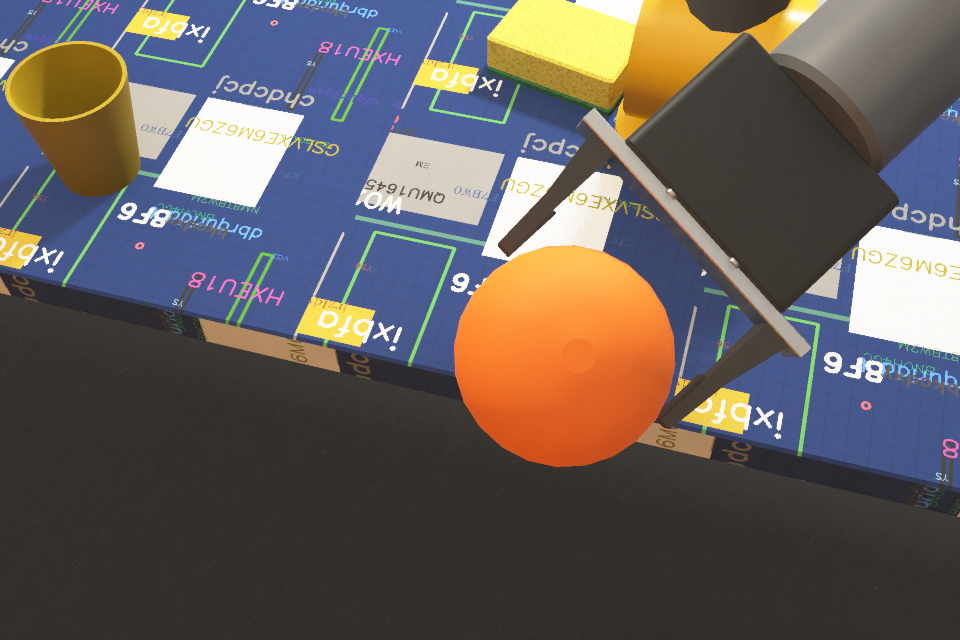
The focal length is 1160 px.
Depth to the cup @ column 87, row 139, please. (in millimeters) 764
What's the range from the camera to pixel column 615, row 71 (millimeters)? 834
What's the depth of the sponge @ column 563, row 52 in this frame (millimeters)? 847
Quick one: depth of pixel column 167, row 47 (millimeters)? 912
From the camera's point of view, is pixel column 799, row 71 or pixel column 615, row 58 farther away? pixel column 615, row 58
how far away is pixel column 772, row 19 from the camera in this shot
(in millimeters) 707
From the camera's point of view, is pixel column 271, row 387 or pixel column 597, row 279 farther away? pixel column 271, row 387
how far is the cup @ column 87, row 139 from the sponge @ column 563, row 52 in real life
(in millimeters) 339
